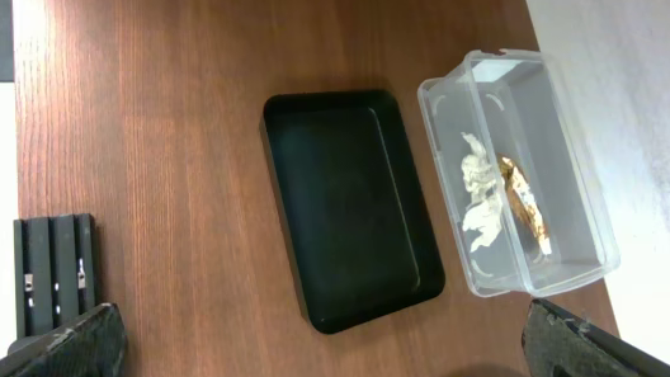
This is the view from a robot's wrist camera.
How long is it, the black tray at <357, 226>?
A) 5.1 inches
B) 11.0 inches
B
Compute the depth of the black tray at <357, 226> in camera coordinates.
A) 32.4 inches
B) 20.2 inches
B
